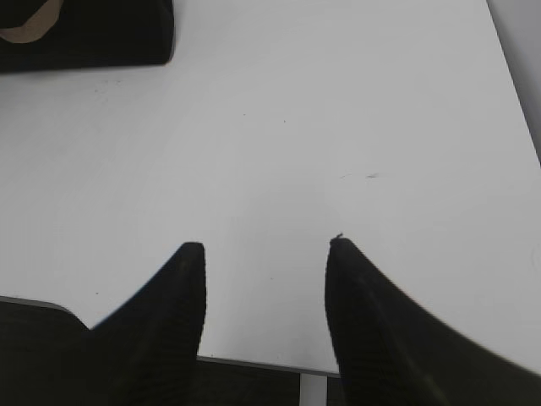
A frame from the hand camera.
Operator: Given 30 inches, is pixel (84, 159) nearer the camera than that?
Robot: yes
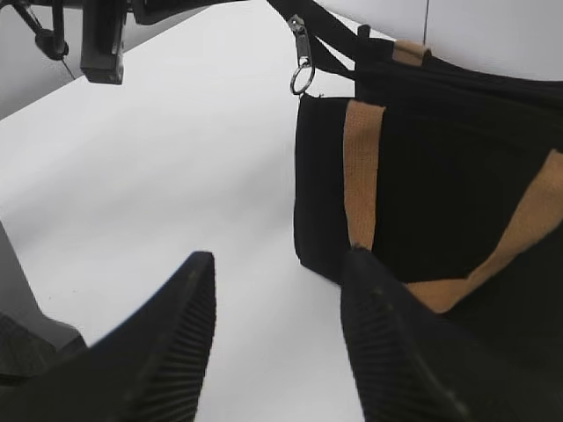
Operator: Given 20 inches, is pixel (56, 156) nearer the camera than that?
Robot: no
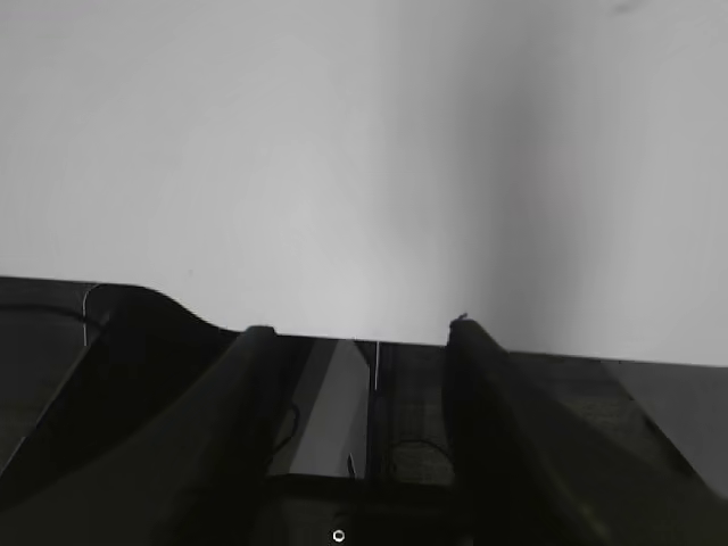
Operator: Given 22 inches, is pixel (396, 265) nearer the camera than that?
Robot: yes
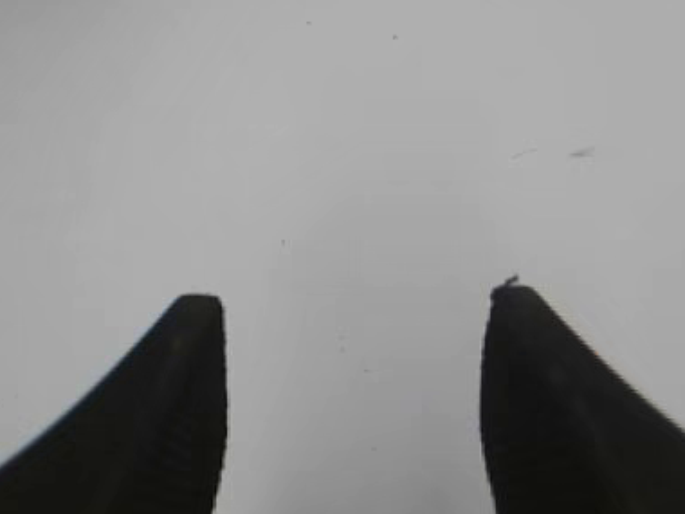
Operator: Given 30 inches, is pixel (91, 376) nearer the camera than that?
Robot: yes
